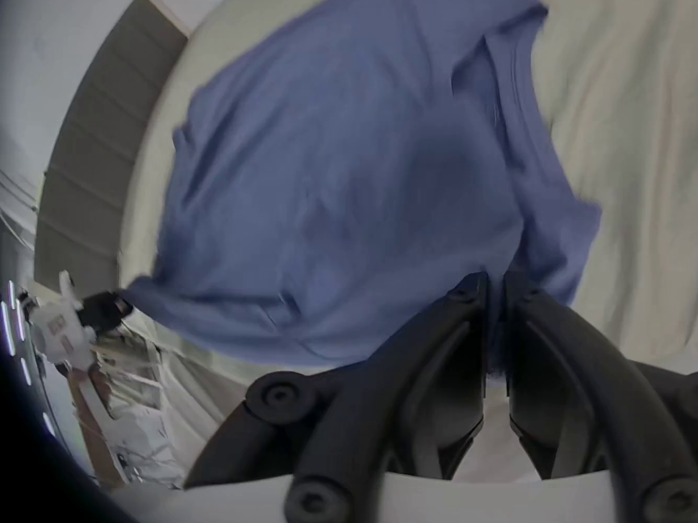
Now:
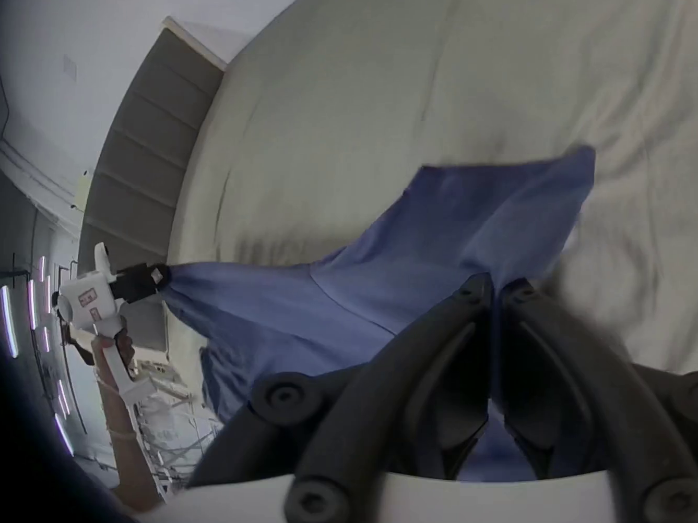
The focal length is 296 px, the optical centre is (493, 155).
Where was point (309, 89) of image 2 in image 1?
[279, 1]
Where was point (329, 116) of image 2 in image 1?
[296, 7]
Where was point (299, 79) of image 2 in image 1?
[269, 0]
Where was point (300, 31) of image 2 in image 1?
out of view
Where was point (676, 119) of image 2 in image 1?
out of view
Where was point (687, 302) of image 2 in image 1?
[569, 31]
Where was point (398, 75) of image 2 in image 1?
out of view
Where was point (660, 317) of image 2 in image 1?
[547, 41]
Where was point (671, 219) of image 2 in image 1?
out of view
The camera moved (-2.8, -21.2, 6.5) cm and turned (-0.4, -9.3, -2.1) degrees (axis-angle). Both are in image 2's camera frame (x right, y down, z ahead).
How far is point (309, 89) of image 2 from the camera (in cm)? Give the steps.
Match in image 1: (279, 1)
Lens distortion: too large to triangulate
Depth by eye ≈ 43.2 cm
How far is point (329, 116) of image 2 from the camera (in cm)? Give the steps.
Match in image 1: (296, 7)
Lens distortion: too large to triangulate
Depth by eye ≈ 37.5 cm
